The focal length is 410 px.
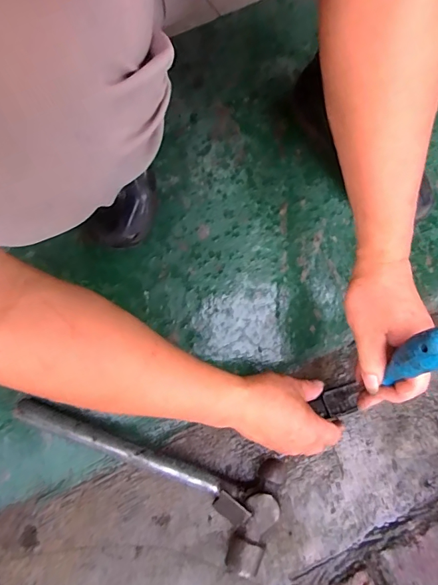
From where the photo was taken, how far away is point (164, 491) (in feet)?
1.633

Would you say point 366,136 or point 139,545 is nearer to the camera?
point 366,136

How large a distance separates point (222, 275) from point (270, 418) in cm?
21.2

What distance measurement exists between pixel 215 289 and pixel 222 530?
0.289 m

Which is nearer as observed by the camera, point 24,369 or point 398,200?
point 24,369

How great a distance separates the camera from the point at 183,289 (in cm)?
53.7

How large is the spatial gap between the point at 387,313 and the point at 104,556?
42.0 cm

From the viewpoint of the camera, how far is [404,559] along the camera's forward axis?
45.9 centimetres

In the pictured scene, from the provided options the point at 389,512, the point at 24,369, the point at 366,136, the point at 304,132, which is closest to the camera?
the point at 24,369

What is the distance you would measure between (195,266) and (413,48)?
33.7 cm

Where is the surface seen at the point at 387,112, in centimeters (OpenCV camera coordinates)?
(12.4, -13.3, 29.8)

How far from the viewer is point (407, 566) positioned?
45.6cm

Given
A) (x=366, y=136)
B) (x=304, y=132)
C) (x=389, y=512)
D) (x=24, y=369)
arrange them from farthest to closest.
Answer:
(x=304, y=132)
(x=389, y=512)
(x=366, y=136)
(x=24, y=369)

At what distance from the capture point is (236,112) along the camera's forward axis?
575mm

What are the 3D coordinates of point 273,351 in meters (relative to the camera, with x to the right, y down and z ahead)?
(0.072, 0.077, 0.534)

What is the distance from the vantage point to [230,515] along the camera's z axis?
0.457 m

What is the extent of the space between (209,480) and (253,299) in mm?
224

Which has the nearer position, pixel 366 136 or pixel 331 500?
pixel 366 136

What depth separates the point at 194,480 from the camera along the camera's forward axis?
1.510 ft

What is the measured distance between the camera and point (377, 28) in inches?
11.14

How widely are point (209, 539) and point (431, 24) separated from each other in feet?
1.760

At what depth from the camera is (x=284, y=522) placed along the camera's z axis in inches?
18.79

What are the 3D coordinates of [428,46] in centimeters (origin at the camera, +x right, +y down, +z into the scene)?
(14.8, -17.3, 28.5)
